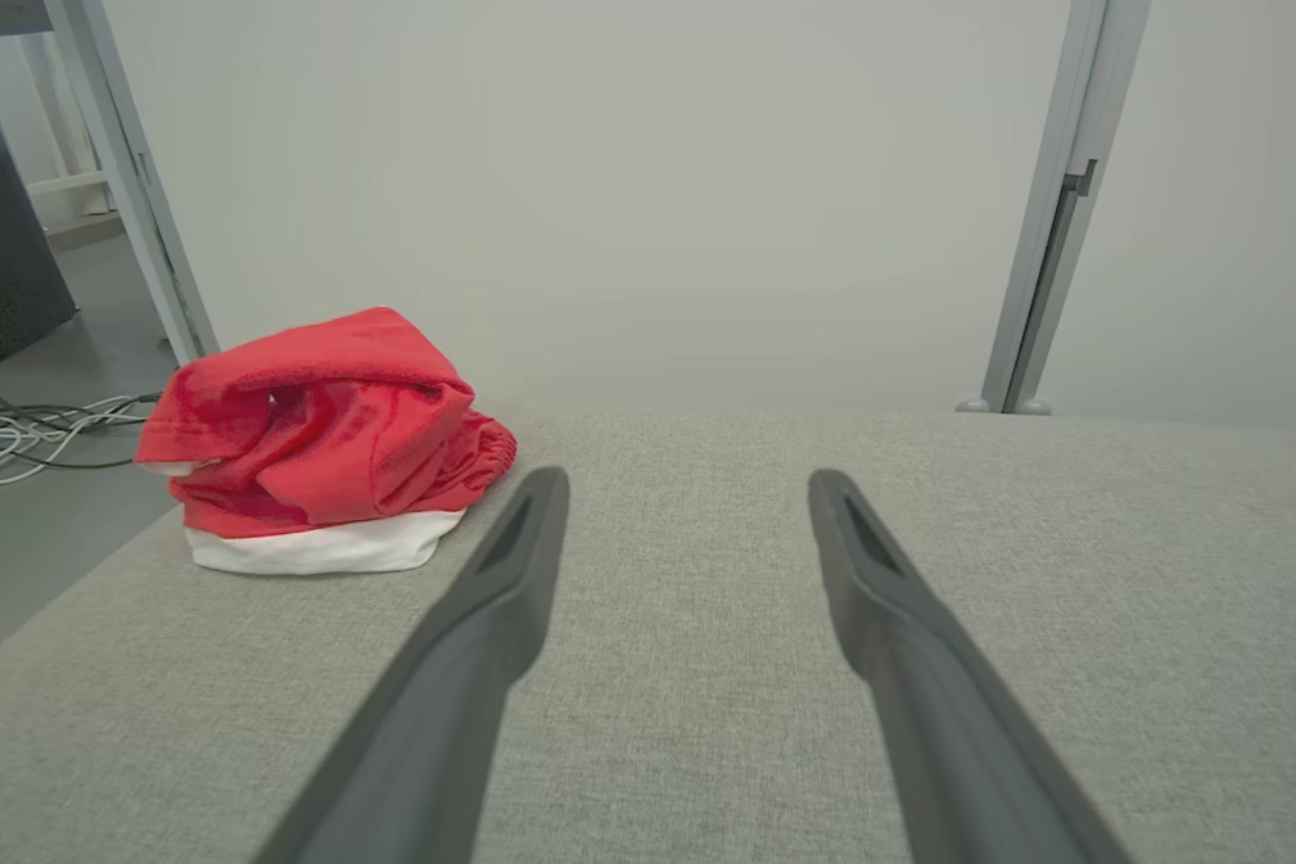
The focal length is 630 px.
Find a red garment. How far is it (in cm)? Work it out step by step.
Position in the image: (339, 432)
Opposite edges: (140, 446), (471, 401)
Size in the image = √((471 − 140)² + (446 − 401)²) = 334 px
Physical size ≈ 14.8 cm
Distance from the camera = focal length × physical size ÷ size in the image = 630 × 14.8 ÷ 334 = 27.9 cm
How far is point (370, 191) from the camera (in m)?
0.69
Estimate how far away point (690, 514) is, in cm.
32.9
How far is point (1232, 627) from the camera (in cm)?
25.1
